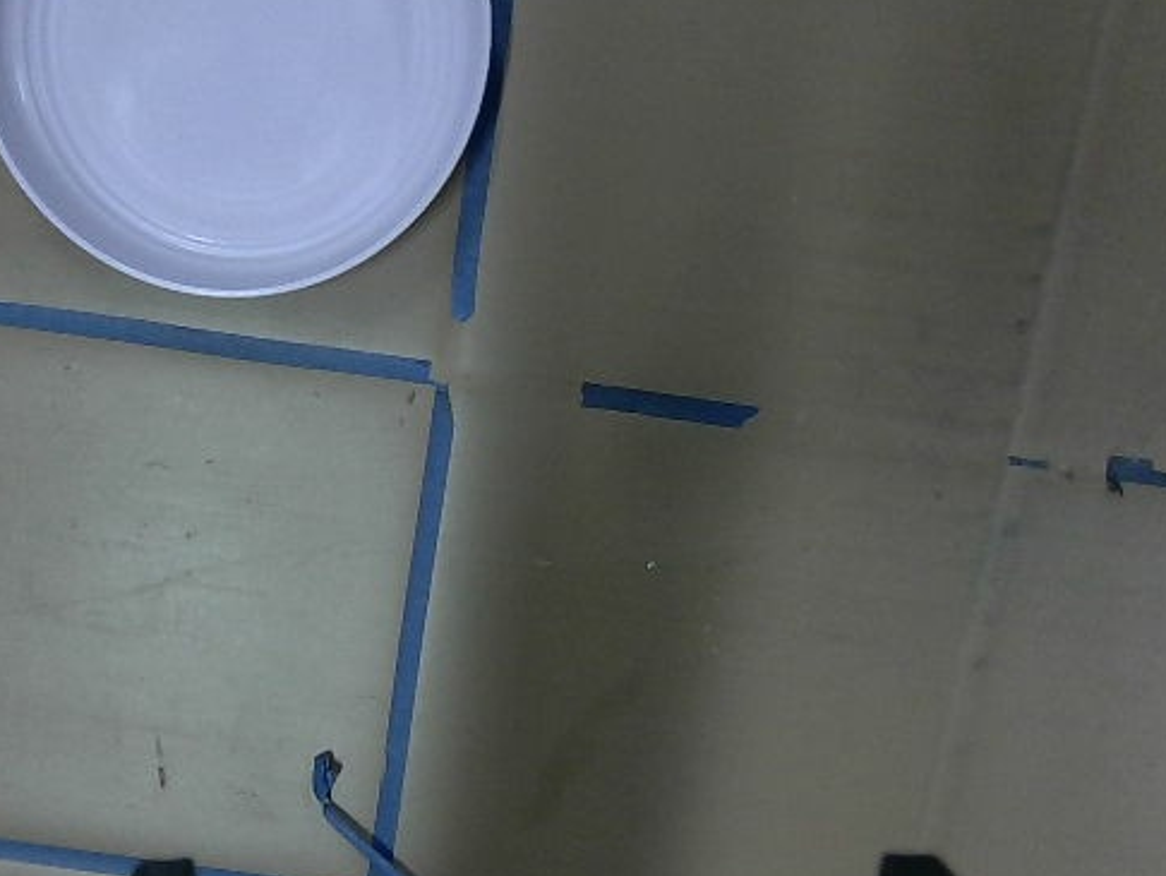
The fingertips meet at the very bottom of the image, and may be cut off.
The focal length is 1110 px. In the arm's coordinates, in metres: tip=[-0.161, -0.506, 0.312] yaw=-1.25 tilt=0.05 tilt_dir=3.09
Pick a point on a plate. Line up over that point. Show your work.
Plate: pixel (229, 80)
Spot straight below the gripper: (499, 493)
Gap right in the image ≈ -0.108 m
Gap up in the image ≈ 0.170 m
Image right, in the arm's axes = (cos(yaw), sin(yaw)) = (cos(-1.25), sin(-1.25)) = (0.315, -0.949)
Image up, in the arm's axes = (-sin(yaw), cos(yaw)) = (0.949, 0.315)
Move = gap right × image right + gap up × image up = -0.108 × (0.315, -0.949) + 0.170 × (0.949, 0.315) = (0.127, 0.156) m
New position = tip + move = (-0.161, -0.506) + (0.127, 0.156) = (-0.034, -0.350) m
Distance to move = √(0.127² + 0.156²) = 0.201 m
Already lined up (within 0.02 m)? 0.201 ≥ 0.02, so no
